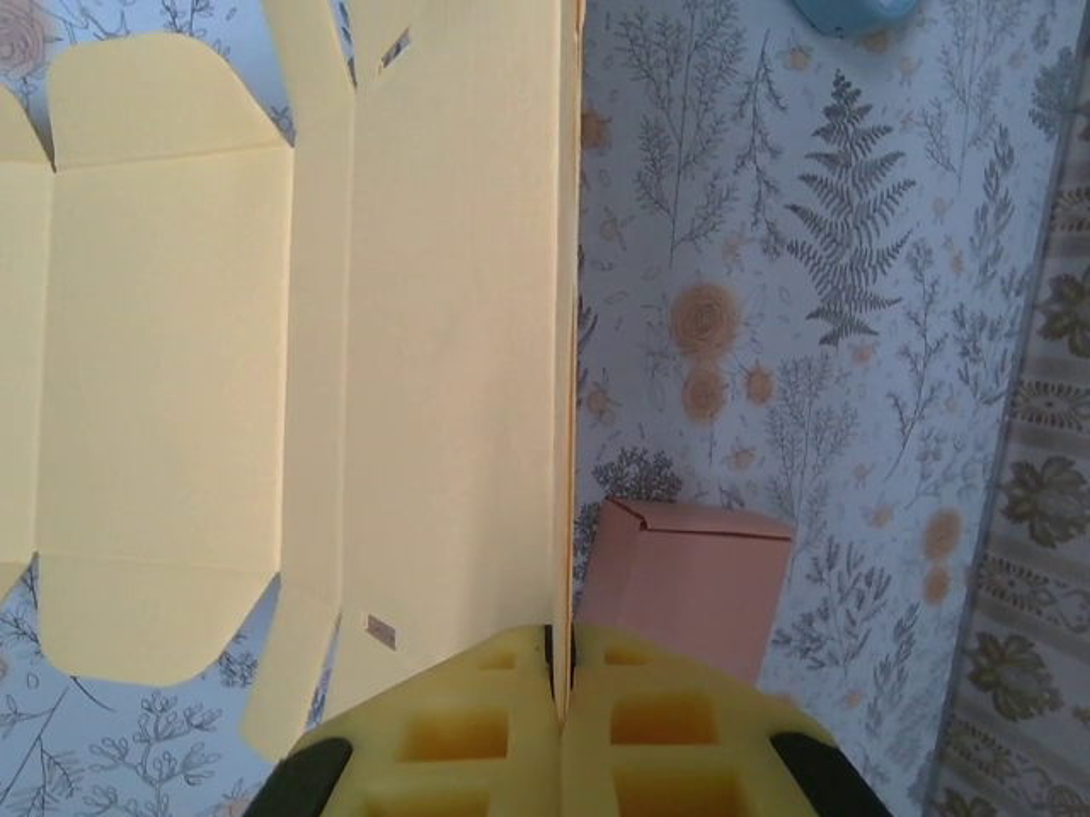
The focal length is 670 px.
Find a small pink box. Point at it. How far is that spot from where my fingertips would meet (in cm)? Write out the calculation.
Where the fingertips would meet: at (558, 661), depth ≈ 9.3 cm
Small pink box: at (687, 577), depth ≈ 35.0 cm
Forward = object depth − fingertip depth = 35.0 − 9.3 = 25.7 cm
Right of the fingertips ≈ 7.1 cm
Down from the fingertips ≈ 5.4 cm
Straight-line distance = √(forward² + right² + down²) = √(25.7² + 7.1² + 5.4²) = 27.2 cm
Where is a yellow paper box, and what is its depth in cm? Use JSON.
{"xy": [285, 358], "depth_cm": 20.6}
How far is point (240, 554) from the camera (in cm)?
20.5
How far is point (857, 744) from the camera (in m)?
0.49
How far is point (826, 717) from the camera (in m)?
0.47
